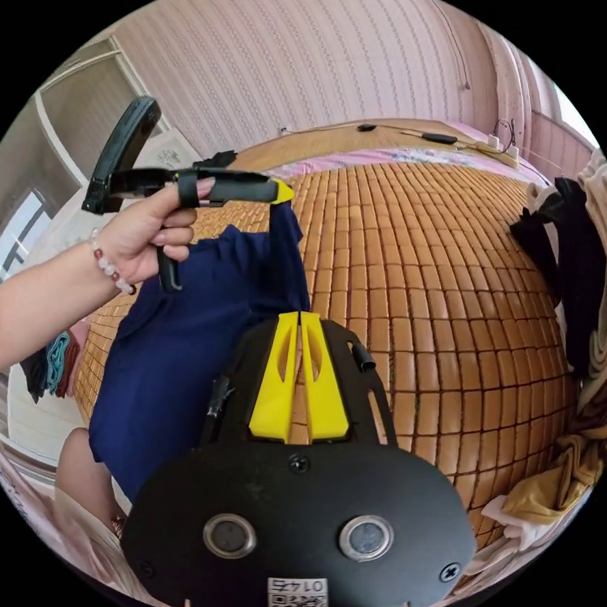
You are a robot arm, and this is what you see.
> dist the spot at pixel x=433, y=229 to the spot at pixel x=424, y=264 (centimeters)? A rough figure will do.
Estimated: 10 cm.
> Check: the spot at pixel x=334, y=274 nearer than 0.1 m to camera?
No.
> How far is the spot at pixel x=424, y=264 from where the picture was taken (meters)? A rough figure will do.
0.25 m.
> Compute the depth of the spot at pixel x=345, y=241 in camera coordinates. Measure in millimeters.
325 mm, roughly.
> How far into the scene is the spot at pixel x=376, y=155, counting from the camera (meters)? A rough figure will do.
The spot at pixel x=376, y=155 sits about 0.54 m away.
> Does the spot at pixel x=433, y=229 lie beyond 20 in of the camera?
No.
